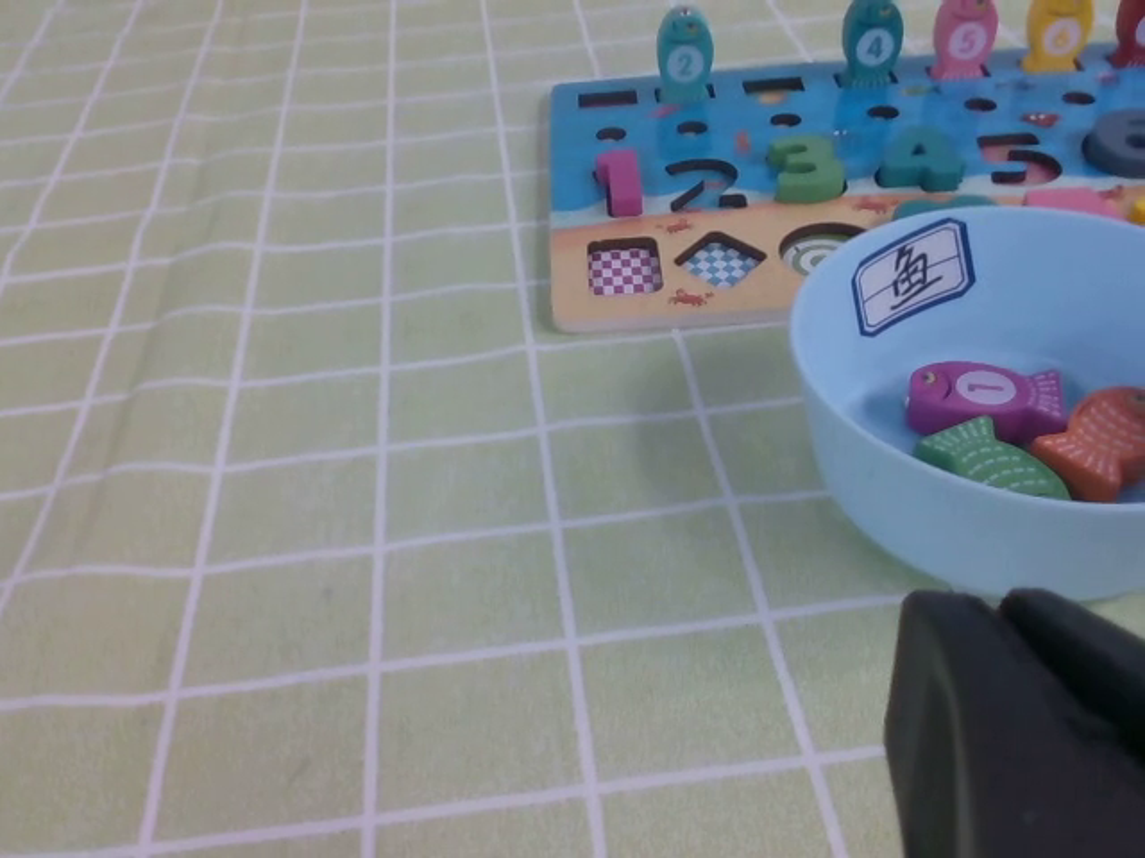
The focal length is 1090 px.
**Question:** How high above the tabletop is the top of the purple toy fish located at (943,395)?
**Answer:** The top of the purple toy fish located at (943,395) is 0.6 inches above the tabletop.

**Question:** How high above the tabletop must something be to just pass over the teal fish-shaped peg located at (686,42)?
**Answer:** Measured up from the tabletop, the highest point of the teal fish-shaped peg located at (686,42) is at 1.4 inches.

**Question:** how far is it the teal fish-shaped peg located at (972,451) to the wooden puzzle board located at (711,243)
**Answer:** Taking depth into account, the teal fish-shaped peg located at (972,451) and the wooden puzzle board located at (711,243) are 5.4 inches apart.

